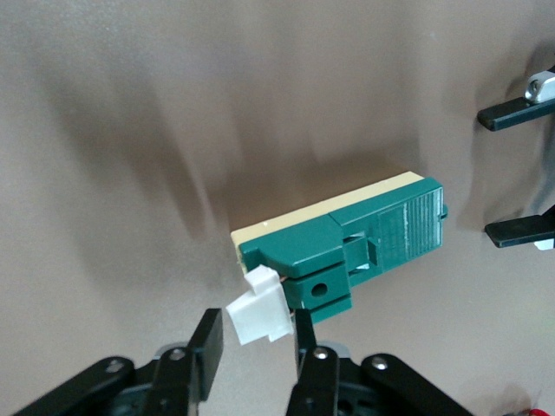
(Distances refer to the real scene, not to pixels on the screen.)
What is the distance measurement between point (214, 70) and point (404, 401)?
0.485ft

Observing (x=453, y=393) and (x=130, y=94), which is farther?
(x=453, y=393)

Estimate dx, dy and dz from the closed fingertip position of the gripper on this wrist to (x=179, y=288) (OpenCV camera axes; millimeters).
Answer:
(-46, -15, 26)

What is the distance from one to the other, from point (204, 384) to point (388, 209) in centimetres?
12.2

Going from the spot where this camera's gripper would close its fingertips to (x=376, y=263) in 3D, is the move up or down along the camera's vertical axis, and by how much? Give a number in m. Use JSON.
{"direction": "up", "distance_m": 0.030}

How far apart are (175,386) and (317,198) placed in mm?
128

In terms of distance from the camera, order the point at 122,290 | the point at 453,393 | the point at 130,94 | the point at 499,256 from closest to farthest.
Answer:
the point at 130,94, the point at 122,290, the point at 499,256, the point at 453,393

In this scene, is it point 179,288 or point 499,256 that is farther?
point 499,256

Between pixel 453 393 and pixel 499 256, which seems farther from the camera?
pixel 453 393

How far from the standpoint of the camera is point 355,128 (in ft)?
0.62

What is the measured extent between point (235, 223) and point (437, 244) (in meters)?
0.12

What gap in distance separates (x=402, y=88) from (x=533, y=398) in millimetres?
418

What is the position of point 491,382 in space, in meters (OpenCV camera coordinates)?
(0.219, 0.180, 0.345)

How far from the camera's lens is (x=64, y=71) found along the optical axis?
0.14 meters

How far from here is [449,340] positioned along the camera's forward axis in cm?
29.3

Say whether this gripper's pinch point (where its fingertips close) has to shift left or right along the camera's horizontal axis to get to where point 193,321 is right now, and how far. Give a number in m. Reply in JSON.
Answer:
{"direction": "left", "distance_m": 0.041}

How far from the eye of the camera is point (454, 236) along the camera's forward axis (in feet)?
0.81

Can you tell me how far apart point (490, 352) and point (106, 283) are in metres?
0.34

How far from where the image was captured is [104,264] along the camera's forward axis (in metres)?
0.17

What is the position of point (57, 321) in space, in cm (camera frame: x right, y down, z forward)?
(-11.7, 6.0, 17.5)

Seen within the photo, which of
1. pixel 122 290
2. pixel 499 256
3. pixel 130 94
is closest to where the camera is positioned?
pixel 130 94

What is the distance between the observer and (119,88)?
5.72 inches

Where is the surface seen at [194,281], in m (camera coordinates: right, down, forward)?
(-0.049, 0.041, 0.192)

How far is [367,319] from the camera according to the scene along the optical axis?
24.9cm

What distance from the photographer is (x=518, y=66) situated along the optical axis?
207 mm

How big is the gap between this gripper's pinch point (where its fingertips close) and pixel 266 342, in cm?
7.0

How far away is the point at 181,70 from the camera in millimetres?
150
